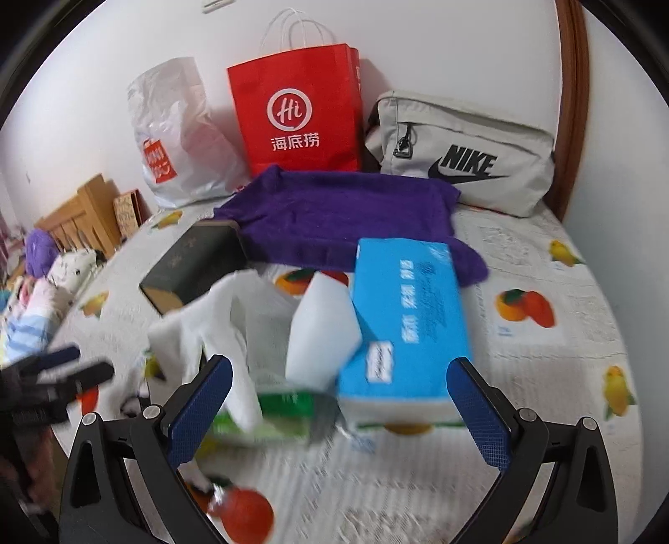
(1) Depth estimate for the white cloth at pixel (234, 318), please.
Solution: 6.8 in, roughly.
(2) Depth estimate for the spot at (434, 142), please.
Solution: 13.7 in, roughly.
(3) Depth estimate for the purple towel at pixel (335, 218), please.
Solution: 14.6 in, roughly.
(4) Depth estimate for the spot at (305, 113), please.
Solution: 14.9 in, roughly.
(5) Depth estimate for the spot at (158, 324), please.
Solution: 5.7 in, roughly.
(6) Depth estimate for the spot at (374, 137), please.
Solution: 16.3 in, roughly.
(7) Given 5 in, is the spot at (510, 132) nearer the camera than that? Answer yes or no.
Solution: no
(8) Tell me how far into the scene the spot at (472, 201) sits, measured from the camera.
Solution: It's about 14.9 in away.
